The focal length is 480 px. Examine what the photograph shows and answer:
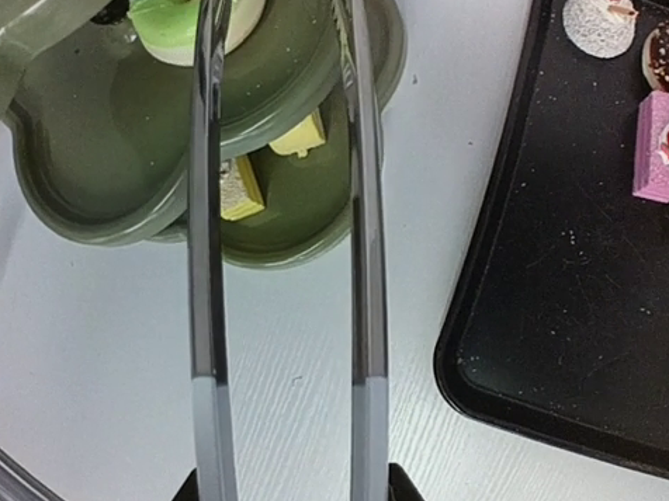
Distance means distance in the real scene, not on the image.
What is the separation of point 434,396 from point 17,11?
307mm

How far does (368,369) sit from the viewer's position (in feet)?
0.252

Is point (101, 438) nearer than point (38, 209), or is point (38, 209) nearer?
point (38, 209)

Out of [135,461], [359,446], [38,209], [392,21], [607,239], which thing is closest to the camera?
[359,446]

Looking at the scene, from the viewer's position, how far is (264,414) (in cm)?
33.7

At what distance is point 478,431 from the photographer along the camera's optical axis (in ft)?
0.990

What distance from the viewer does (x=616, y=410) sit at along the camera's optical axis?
27.9 centimetres

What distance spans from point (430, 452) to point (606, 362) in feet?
0.439

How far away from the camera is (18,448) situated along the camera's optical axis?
397 mm

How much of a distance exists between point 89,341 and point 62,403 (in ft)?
0.241

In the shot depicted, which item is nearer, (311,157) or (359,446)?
(359,446)

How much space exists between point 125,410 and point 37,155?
229 millimetres

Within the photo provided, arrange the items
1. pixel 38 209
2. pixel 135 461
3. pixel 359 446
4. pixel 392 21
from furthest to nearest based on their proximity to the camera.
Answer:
pixel 135 461 → pixel 392 21 → pixel 38 209 → pixel 359 446

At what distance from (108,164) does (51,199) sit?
0.042m

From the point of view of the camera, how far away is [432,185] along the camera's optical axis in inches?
12.60

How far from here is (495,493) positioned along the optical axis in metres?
0.295

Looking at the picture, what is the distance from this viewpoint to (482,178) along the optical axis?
31.2cm

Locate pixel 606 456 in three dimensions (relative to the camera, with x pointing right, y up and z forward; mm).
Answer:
(176, -132, 259)

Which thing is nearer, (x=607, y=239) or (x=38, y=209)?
(x=38, y=209)

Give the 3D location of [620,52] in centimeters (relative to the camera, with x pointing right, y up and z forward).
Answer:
(20.7, 14.0, 28.6)

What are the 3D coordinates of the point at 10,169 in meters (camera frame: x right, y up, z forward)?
(-0.334, 0.084, 0.417)

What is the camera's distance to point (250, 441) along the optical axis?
1.110 ft

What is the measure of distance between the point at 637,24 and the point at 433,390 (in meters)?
0.309
